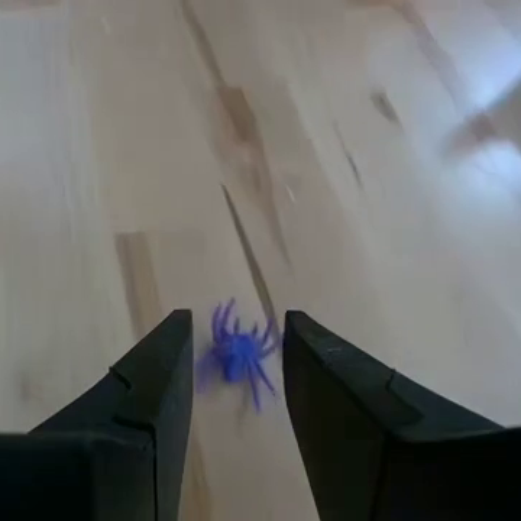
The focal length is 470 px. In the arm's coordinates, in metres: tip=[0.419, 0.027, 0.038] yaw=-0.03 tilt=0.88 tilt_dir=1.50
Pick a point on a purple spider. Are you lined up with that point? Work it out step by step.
Purple spider: at (239, 352)
Spot straight below the gripper: (229, 385)
Error right in the picture ≈ 0.004 m
Error up in the picture ≈ 0.010 m
Picture right, in the arm's axes = (cos(yaw), sin(yaw)) = (cos(-0.03), sin(-0.03)) = (1.000, -0.030)
Picture up, in the arm's axes = (-sin(yaw), cos(yaw)) = (0.030, 1.000)
Move = error right × picture right + error up × picture up = 0.004 × (1.000, -0.030) + 0.010 × (0.030, 1.000) = (0.004, 0.010) m
Goal = tip + move = (0.419, 0.027) + (0.004, 0.010) = (0.423, 0.037) m
Length of the move = √(0.004² + 0.010²) = 0.011 m
Lined up (within 0.02 m)? 0.011 < 0.02, so yes
